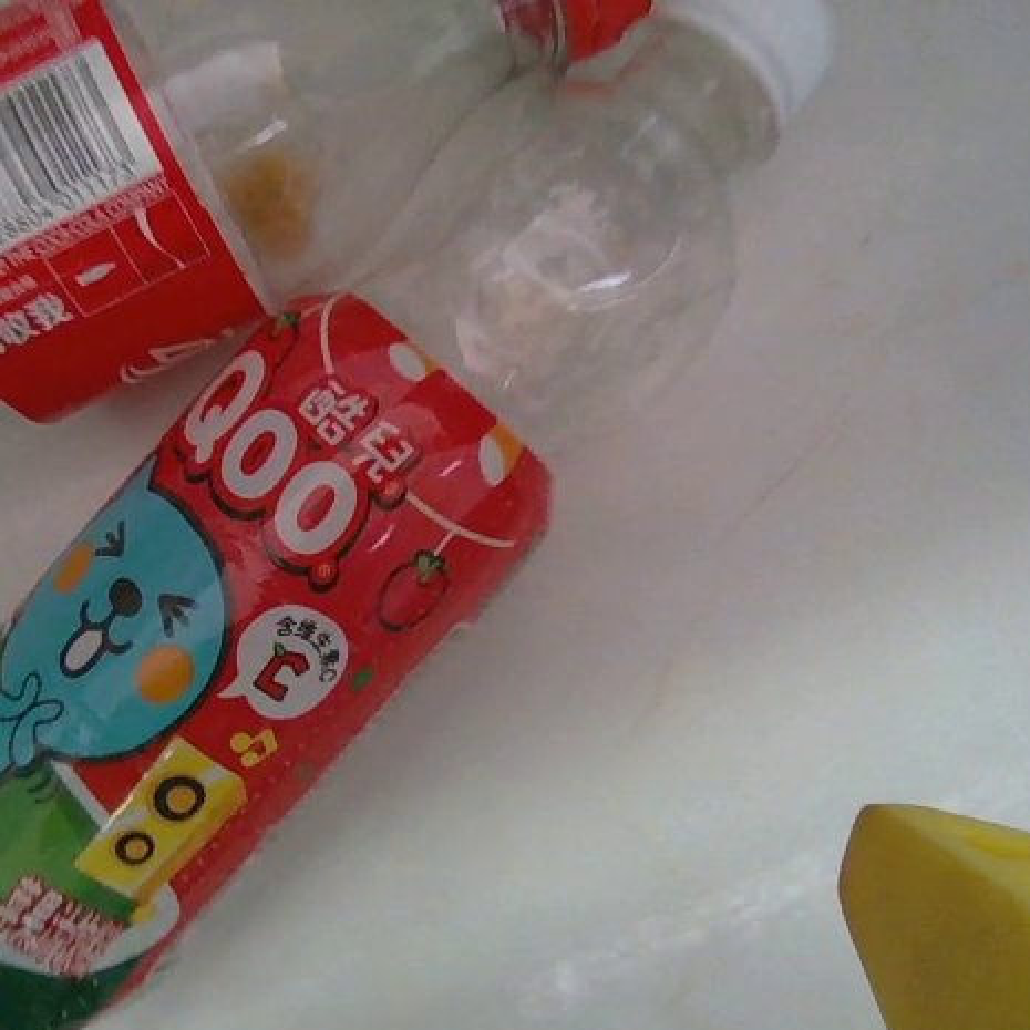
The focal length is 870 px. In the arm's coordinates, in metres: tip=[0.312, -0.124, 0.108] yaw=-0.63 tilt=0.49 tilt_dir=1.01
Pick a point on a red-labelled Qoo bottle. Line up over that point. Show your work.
Red-labelled Qoo bottle: pixel (260, 667)
Going straight down, the gripper lands at: (420, 714)
Gap right in the picture ≈ -0.022 m
Gap up in the picture ≈ 0.016 m
Picture right, in the arm's axes = (cos(yaw), sin(yaw)) = (cos(-0.63), sin(-0.63)) = (0.808, -0.589)
Picture up, in the arm's axes = (-sin(yaw), cos(yaw)) = (0.589, 0.808)
Move = gap right × picture right + gap up × picture up = -0.022 × (0.808, -0.589) + 0.016 × (0.589, 0.808) = (-0.008, 0.026) m
Target = tip + move = (0.312, -0.124) + (-0.008, 0.026) = (0.304, -0.098) m
Distance to move = √((-0.008)² + 0.026²) = 0.027 m
Lined up before the move (within 0.02 m)? 0.027 ≥ 0.02, so no
